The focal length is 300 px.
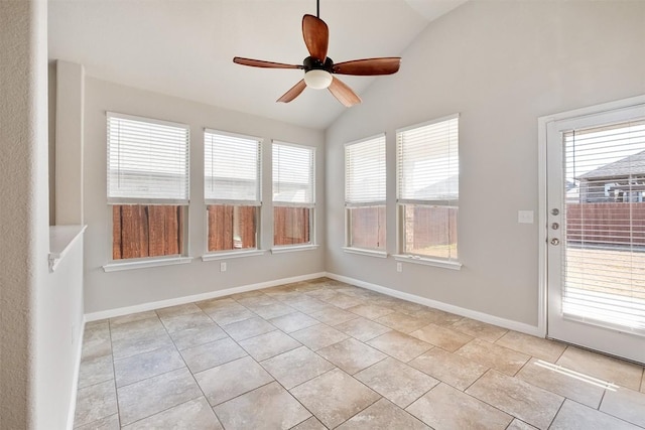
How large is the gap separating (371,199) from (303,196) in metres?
1.27

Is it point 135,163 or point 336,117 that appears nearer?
point 135,163

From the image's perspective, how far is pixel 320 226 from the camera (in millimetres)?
5457

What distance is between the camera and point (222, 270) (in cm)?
431

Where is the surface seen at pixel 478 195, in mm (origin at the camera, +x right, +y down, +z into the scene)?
(1775, -218, 3367)

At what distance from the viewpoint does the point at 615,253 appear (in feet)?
8.25

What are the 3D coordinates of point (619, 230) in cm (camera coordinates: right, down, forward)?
(250, 13, 249)

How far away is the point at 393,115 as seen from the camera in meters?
4.23

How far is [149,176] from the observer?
12.2ft

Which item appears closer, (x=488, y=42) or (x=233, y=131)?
(x=488, y=42)

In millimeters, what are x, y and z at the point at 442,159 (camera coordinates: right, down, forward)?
(1504, -692, 3689)

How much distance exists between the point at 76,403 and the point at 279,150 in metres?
3.88

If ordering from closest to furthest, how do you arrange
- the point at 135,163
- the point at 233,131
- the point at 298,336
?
the point at 298,336 < the point at 135,163 < the point at 233,131

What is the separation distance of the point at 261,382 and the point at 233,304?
187 cm

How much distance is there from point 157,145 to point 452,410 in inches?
161

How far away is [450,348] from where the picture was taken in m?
2.70

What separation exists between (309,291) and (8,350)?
12.7ft

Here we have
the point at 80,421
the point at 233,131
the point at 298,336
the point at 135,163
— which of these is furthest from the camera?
the point at 233,131

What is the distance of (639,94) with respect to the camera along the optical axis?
2.38m

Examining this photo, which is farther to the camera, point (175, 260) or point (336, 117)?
point (336, 117)

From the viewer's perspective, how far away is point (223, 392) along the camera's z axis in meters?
2.09

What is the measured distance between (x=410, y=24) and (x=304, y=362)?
4039mm

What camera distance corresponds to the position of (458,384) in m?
2.16
